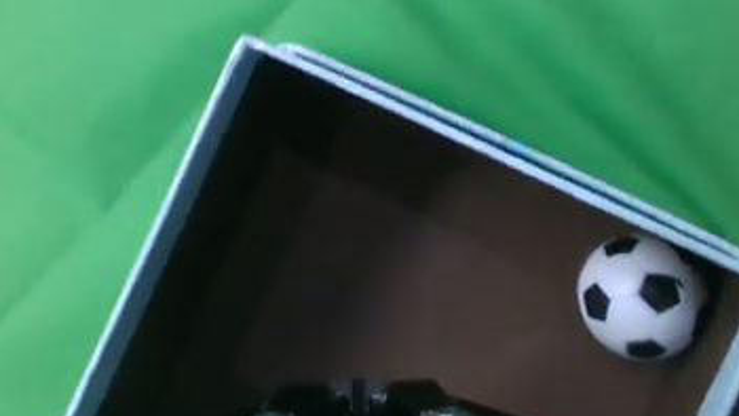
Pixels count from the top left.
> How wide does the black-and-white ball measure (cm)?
I'd say 3.5cm.
